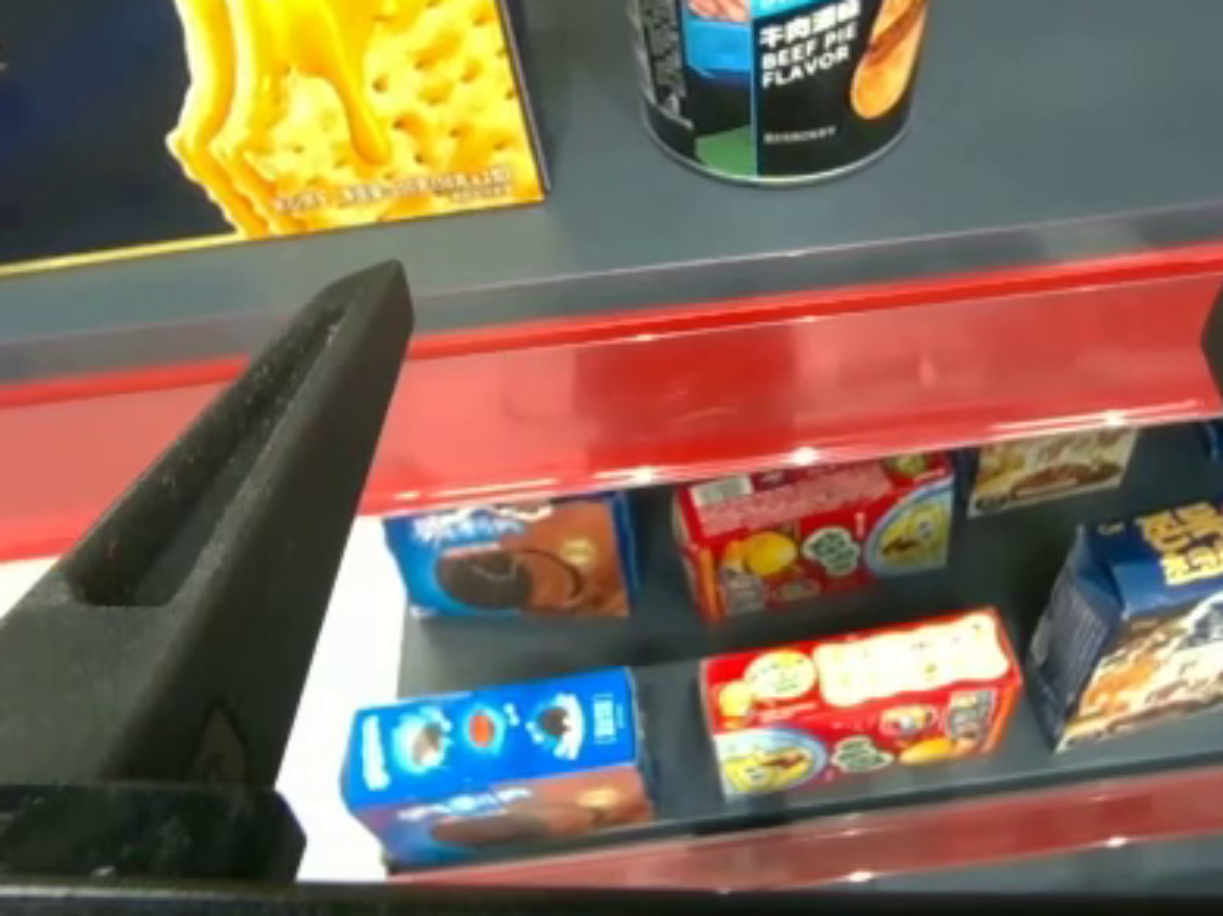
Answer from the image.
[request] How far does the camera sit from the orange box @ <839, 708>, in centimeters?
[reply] 46.2 cm.
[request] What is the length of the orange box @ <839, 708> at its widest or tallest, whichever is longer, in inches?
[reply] 5.6 in.
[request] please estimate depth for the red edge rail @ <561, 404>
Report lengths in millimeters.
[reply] 214 mm.
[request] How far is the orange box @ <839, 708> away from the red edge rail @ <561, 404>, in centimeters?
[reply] 30.1 cm.
